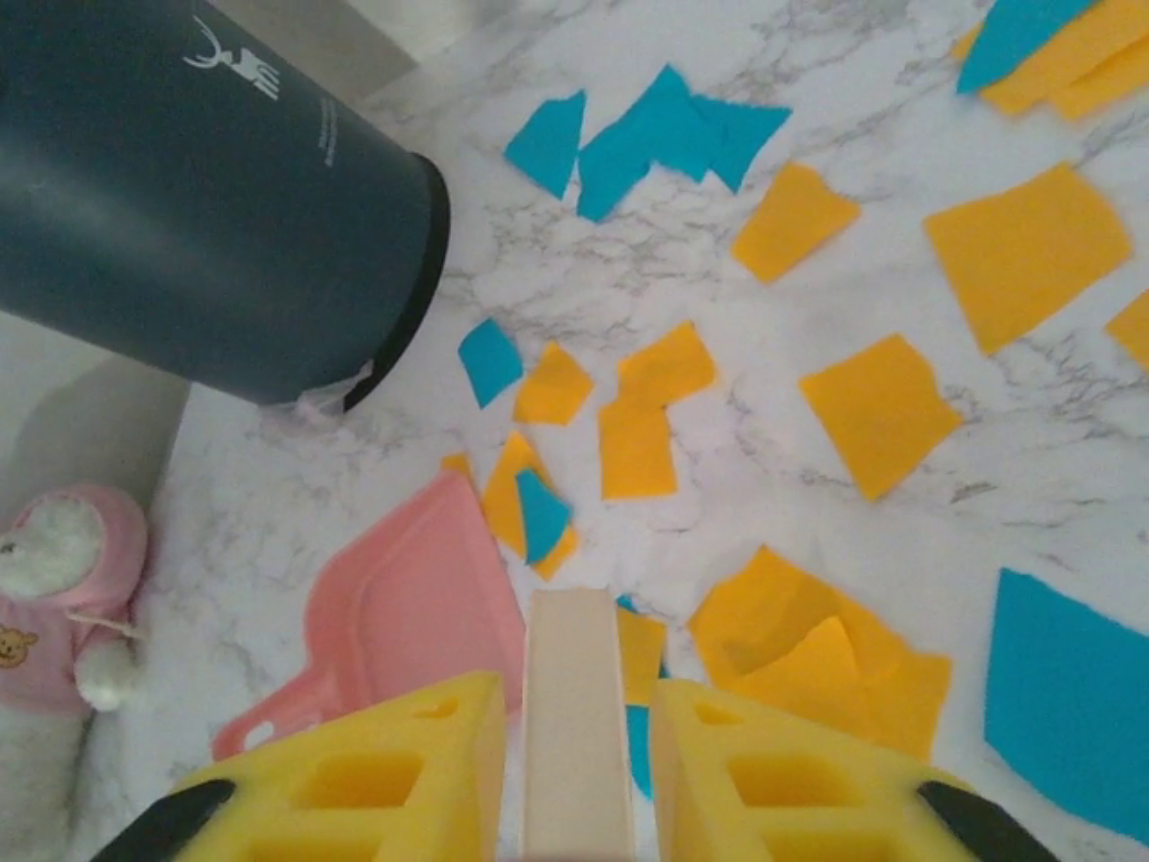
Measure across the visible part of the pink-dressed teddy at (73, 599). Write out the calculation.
True size ≈ 25.3 cm
Edges: (73, 487), (73, 791)
Size in the image = 791 − 487 = 304 px
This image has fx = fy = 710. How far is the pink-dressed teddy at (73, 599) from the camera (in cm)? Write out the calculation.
Depth = focal length × true size ÷ size in the image = 710 × 25.3 ÷ 304 = 59.1 cm
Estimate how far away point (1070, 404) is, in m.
0.237
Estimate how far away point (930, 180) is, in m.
0.292
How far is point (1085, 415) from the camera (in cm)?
23.4
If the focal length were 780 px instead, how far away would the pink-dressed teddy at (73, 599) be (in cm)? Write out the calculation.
Depth = focal length × true size ÷ size in the image = 780 × 25.3 ÷ 304 = 64.9 cm
